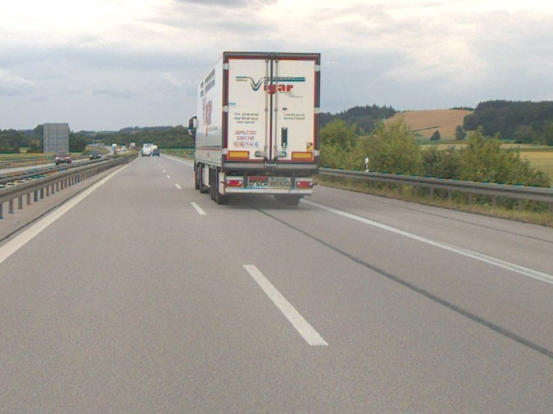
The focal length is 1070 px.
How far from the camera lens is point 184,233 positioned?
19498 mm

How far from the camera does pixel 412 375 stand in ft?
24.7

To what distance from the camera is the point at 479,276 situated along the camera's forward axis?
45.0 ft

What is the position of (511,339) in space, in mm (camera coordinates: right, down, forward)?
(1890, 1024, 9038)

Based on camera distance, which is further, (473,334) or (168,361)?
(473,334)

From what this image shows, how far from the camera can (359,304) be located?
35.9 ft

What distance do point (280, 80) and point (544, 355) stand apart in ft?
64.3

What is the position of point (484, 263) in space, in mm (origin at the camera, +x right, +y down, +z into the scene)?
(2843, 729, 15263)

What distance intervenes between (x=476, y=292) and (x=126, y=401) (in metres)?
6.22

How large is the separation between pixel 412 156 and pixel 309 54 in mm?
21827

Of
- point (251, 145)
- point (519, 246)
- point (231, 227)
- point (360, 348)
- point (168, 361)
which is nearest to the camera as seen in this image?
point (168, 361)

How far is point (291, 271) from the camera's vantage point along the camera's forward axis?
1371 centimetres

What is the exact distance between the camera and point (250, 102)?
27.5 meters

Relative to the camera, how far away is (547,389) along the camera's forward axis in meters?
7.28

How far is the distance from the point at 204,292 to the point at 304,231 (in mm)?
8851

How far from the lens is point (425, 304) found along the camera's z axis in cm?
1102

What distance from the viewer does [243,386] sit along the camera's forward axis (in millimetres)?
7053

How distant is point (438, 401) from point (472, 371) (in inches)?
40.8

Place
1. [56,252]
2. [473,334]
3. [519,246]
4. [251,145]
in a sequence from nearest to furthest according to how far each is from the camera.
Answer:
[473,334] < [56,252] < [519,246] < [251,145]

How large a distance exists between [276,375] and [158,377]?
2.64 ft

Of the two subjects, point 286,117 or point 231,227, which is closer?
point 231,227

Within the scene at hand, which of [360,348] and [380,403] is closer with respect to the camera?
[380,403]

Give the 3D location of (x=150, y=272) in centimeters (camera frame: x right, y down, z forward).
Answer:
(-158, 78, 1336)
